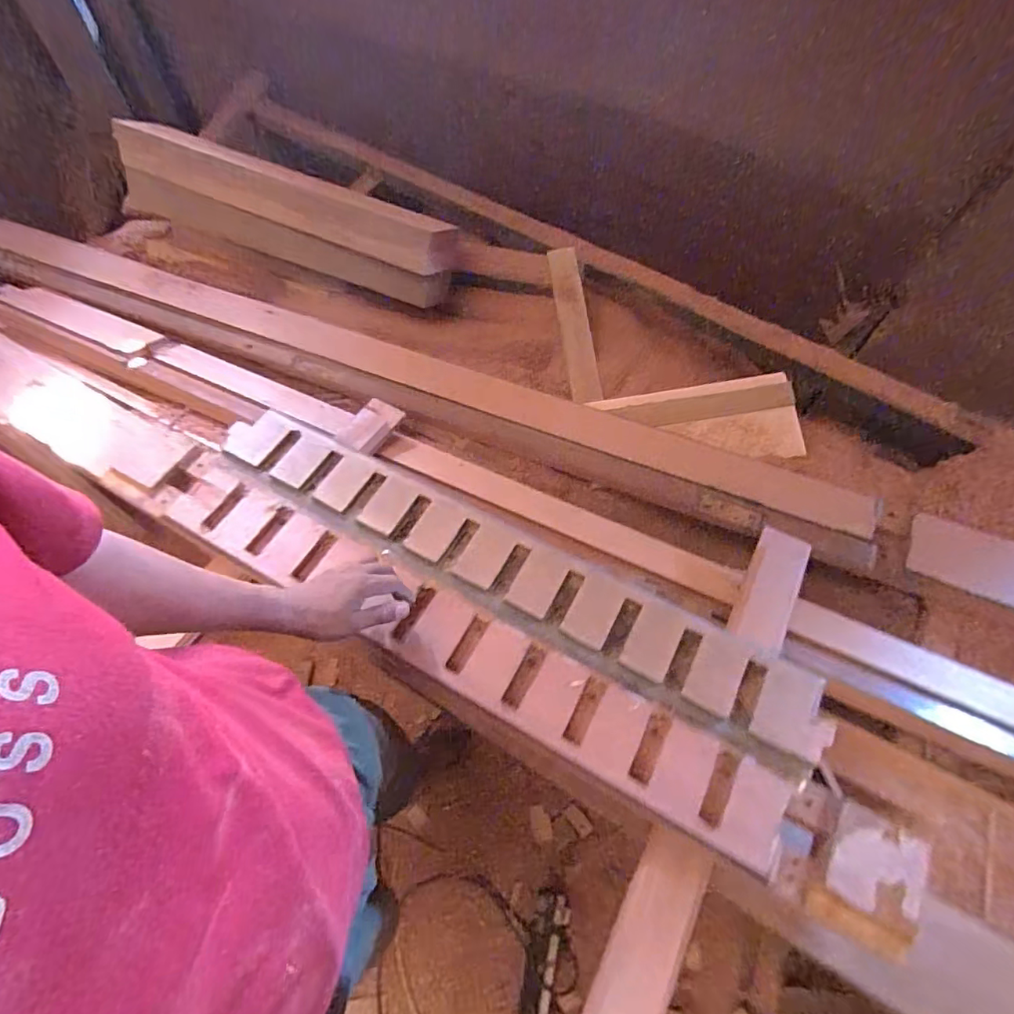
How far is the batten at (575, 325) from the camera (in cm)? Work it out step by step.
Edge pixels: (560, 248), (588, 403)
Physical size ≈ 34.7 cm
Size in the image = sqrt((588 - 560)^2 + (403 - 248)^2) = 158 px
Focal length ≈ 530 px
Depth = focal length * physical size / size in the image = 530 * 34.7 / 158 = 116.4 cm
